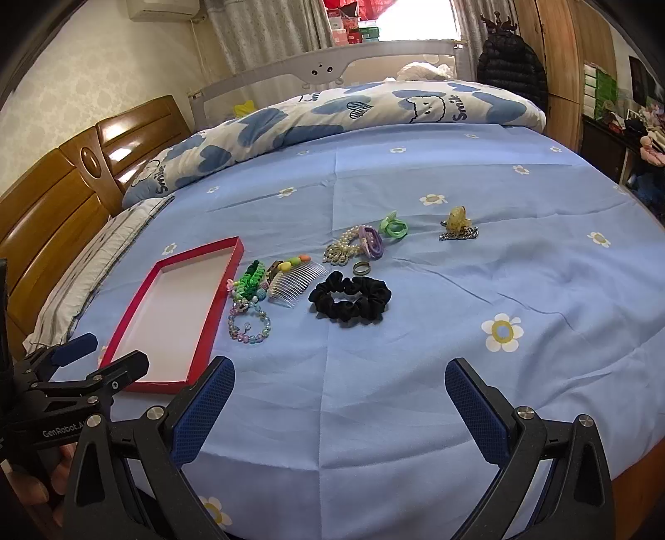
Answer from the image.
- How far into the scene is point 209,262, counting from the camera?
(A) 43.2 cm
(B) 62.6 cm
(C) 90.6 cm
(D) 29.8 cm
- A
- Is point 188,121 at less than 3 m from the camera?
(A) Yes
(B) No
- A
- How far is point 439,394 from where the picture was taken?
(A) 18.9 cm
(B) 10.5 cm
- A
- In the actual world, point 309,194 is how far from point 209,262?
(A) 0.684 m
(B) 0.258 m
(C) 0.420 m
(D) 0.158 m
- B
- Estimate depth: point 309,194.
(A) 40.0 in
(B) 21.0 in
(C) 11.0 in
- B
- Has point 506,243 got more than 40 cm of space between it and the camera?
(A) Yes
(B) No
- B
